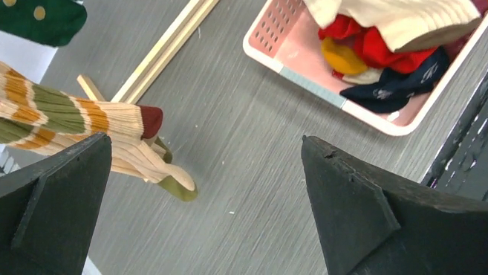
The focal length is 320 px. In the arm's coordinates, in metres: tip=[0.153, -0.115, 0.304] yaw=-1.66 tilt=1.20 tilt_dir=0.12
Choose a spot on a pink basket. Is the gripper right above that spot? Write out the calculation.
Pink basket: at (281, 42)
Spot straight below the gripper: (321, 169)
Gap right in the image ≈ -0.037 m
Gap up in the image ≈ 0.177 m
Image right, in the arm's axes = (cos(yaw), sin(yaw)) = (cos(-1.66), sin(-1.66)) = (-0.089, -0.996)
Image up, in the arm's axes = (-sin(yaw), cos(yaw)) = (0.996, -0.089)
Move = gap right * image right + gap up * image up = -0.037 * (-0.089, -0.996) + 0.177 * (0.996, -0.089) = (0.180, 0.021) m
Target = tip + move = (0.153, -0.115) + (0.180, 0.021) = (0.333, -0.094) m
Distance to move = sqrt(0.180^2 + 0.021^2) = 0.181 m
Lined up (within 0.02 m)? 0.181 >= 0.02, so no
